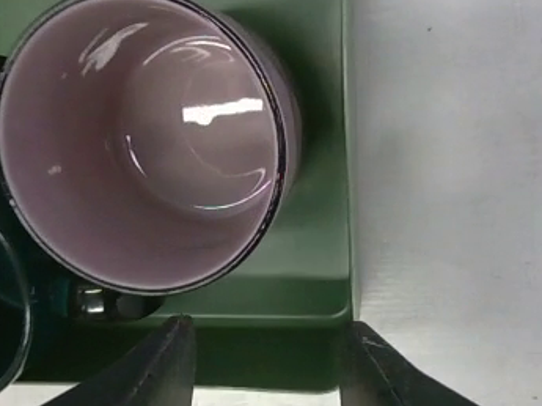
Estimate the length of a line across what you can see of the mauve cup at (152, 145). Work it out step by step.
Physical size: about 8.7 cm
Opposite edges: (58, 6), (235, 266)
Size in the image = sqrt((235 - 58)^2 + (266 - 6)^2) = 315 px
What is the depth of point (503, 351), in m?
0.266
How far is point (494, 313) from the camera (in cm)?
26.2
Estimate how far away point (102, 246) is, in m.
0.197
